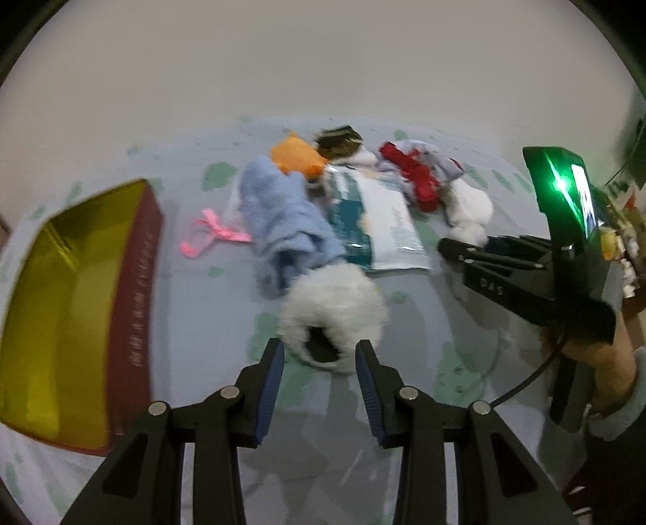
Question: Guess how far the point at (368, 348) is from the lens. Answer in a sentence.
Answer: Seen from the camera, the point at (368, 348) lies at a depth of 0.106 m.

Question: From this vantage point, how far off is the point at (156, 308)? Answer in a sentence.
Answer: The camera sees the point at (156, 308) at a depth of 0.166 m.

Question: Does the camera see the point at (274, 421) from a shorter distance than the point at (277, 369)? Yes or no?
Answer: No.

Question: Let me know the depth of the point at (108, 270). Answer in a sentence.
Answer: The camera is separated from the point at (108, 270) by 0.180 m.

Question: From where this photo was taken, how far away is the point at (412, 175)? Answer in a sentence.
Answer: The depth of the point at (412, 175) is 0.237 m.

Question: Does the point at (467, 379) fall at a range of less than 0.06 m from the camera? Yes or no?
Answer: No.

